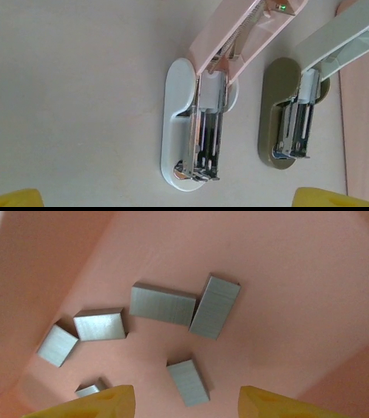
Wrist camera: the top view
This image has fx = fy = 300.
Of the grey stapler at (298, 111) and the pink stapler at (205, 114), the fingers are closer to the pink stapler.
